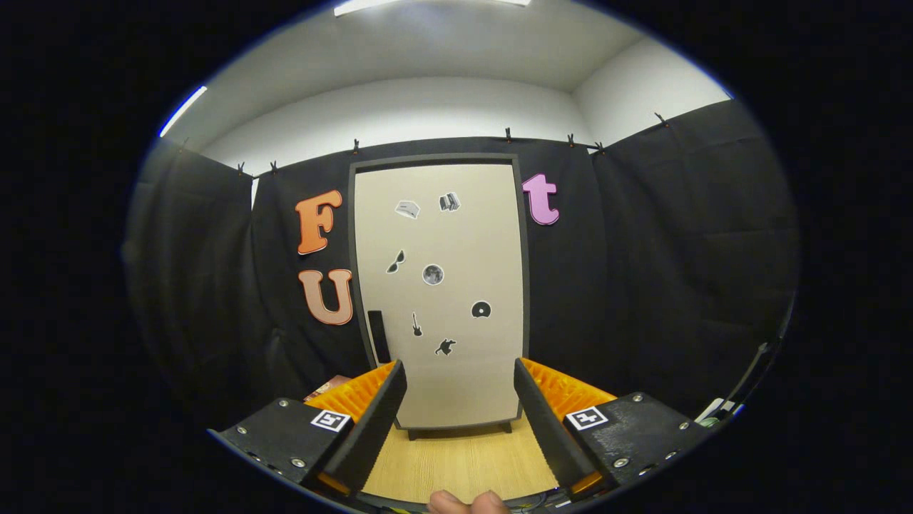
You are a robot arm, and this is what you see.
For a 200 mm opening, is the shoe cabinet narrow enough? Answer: No.
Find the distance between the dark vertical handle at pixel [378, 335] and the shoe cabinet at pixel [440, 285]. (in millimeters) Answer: 210 mm.
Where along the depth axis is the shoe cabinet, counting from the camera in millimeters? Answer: 525 mm.
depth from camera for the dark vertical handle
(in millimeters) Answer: 518 mm.
